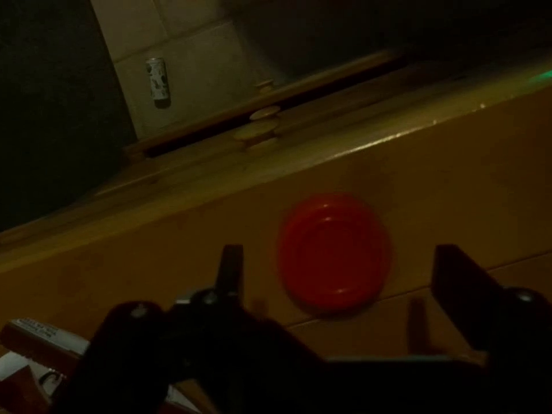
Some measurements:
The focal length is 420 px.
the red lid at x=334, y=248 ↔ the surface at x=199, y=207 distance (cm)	6.8
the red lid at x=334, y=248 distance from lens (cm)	20.4
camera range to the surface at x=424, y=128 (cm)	19.2
